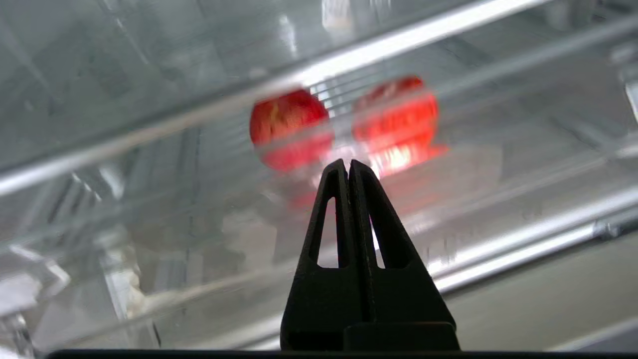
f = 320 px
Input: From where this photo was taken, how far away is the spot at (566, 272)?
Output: 25.8 cm
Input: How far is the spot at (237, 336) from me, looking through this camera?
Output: 24.7 cm
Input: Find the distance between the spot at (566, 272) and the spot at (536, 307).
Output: 4.2 cm
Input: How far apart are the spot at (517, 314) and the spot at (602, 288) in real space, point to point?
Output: 6.8 cm
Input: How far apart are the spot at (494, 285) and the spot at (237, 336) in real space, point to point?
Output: 21.1 cm
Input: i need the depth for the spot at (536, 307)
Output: 24.6 cm
